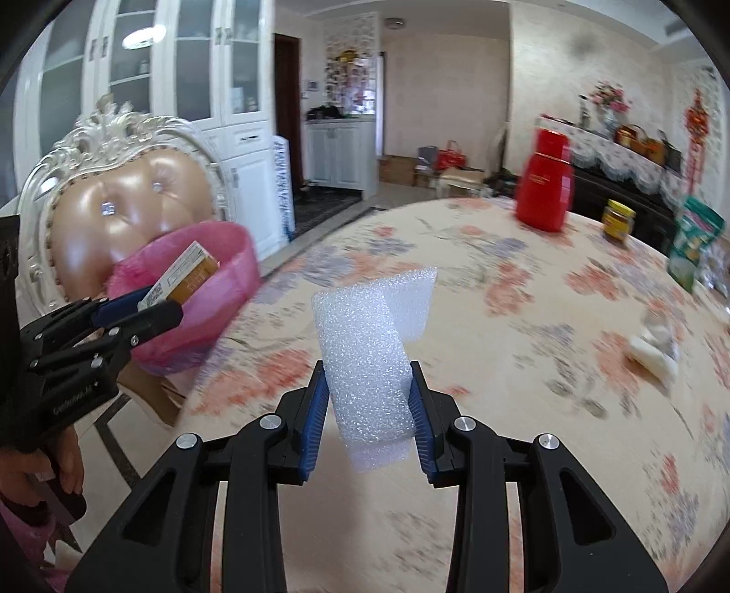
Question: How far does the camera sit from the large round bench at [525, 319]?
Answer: 29.2 centimeters

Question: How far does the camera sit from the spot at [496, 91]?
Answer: 263.4 centimeters

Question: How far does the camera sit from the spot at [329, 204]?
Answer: 292.0 centimeters

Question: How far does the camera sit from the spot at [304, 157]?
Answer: 309.7 centimeters

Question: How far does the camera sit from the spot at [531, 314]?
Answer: 30.1 centimeters

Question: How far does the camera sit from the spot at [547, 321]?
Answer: 29.0 centimeters

